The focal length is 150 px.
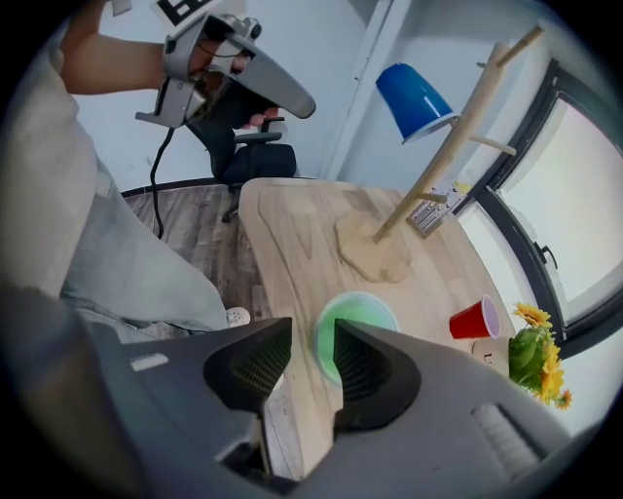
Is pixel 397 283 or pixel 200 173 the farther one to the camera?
pixel 200 173

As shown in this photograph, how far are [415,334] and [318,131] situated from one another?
60.15 inches

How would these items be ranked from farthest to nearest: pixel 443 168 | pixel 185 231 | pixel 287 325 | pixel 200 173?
pixel 200 173
pixel 185 231
pixel 443 168
pixel 287 325

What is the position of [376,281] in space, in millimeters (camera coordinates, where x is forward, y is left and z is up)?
(215, -96, -53)

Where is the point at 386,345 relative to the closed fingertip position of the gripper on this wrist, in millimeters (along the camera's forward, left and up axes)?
(-51, -40, 8)

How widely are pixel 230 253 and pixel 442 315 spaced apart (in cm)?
111.7

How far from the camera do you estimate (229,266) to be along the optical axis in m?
0.898

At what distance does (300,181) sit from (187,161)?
1545 millimetres

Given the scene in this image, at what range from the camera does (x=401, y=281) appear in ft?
0.746

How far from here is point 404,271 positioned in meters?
0.236

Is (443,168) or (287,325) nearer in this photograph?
(287,325)

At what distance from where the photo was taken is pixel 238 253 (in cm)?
96.6

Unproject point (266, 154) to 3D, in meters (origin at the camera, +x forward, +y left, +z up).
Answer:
(0.911, 0.341, 0.653)

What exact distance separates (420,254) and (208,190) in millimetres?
1722

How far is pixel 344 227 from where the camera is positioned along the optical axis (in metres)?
0.261

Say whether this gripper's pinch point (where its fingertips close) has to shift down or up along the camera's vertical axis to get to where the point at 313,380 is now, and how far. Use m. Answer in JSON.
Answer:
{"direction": "down", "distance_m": 0.096}

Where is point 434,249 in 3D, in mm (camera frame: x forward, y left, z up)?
(309, -301, -5)

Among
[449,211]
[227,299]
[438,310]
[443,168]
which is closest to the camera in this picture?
[443,168]

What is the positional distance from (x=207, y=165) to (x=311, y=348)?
5.576ft

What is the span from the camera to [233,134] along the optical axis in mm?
847

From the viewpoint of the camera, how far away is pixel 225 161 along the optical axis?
2.565ft

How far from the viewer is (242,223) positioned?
0.234m

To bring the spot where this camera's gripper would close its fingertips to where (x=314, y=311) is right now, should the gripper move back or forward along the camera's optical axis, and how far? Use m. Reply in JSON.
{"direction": "forward", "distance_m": 0.071}

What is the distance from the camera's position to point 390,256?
243 millimetres

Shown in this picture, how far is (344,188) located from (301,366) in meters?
0.371

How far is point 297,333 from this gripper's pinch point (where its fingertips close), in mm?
73

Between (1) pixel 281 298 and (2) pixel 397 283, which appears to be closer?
(1) pixel 281 298
